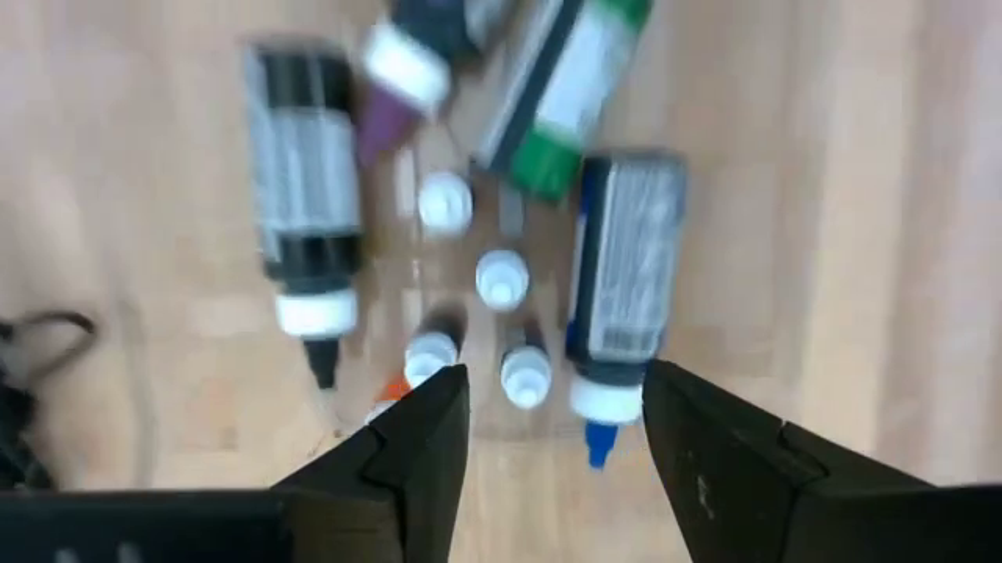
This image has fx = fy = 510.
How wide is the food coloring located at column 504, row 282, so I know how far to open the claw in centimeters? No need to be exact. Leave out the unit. 2
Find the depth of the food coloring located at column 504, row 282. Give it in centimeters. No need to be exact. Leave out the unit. 18
